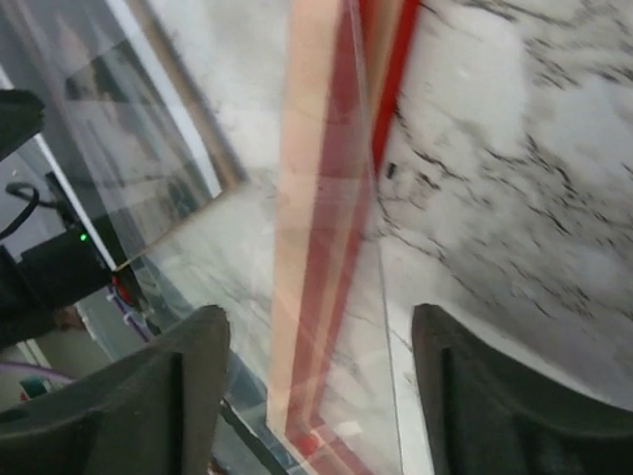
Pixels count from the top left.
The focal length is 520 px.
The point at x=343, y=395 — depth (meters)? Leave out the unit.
0.249

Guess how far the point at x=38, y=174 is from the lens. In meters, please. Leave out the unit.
0.556

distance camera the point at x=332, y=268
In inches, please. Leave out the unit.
7.0

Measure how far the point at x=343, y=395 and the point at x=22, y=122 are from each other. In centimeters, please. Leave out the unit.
22.1

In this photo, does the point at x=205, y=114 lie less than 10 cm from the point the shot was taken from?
No

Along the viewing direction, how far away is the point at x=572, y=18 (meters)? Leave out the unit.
0.090

